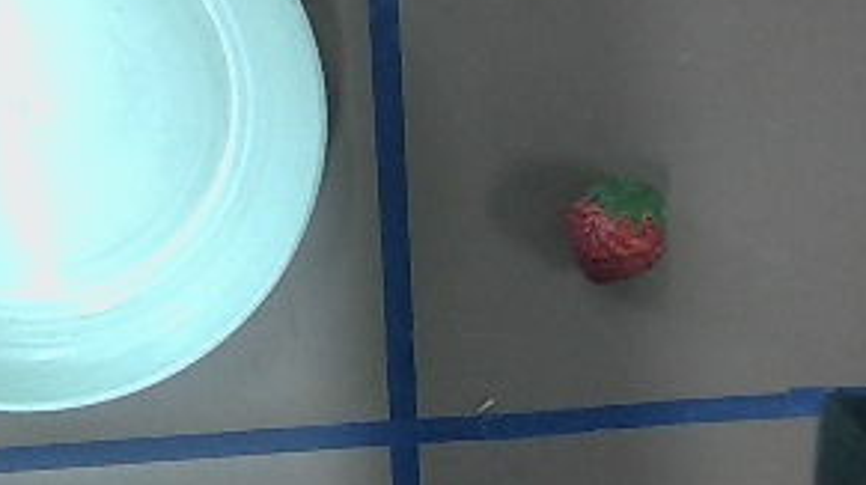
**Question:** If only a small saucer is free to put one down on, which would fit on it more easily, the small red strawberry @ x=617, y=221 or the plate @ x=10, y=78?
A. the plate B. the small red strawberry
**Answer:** B. the small red strawberry

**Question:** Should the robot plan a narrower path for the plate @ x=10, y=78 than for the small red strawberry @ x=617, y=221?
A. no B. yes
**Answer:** A. no

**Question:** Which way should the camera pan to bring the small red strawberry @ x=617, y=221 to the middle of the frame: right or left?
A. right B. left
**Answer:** A. right

